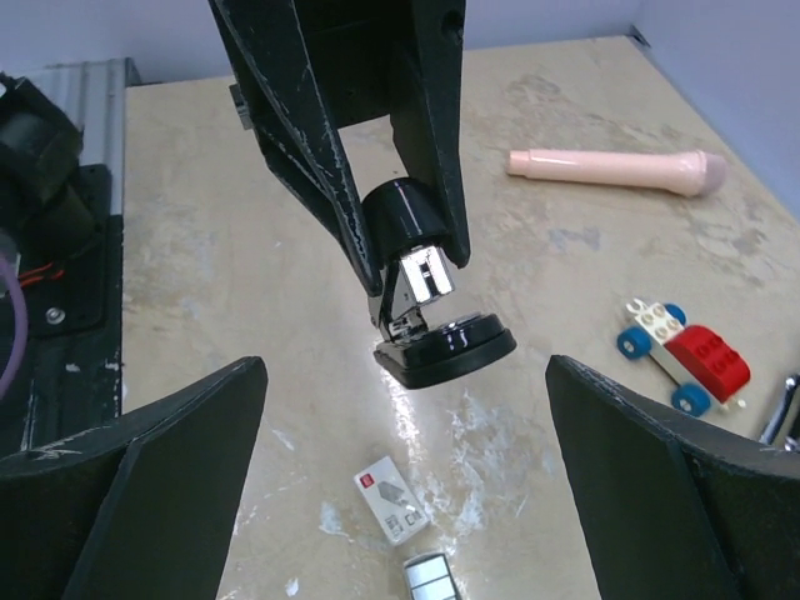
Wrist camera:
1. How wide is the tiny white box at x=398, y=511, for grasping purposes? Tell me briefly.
Width-wise, the tiny white box at x=398, y=511 comes in at 1.1 inches.
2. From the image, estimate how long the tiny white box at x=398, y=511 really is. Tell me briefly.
The real-world length of the tiny white box at x=398, y=511 comes to approximately 2.1 inches.
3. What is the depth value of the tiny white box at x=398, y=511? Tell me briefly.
The tiny white box at x=398, y=511 sits 13.3 inches from the camera.
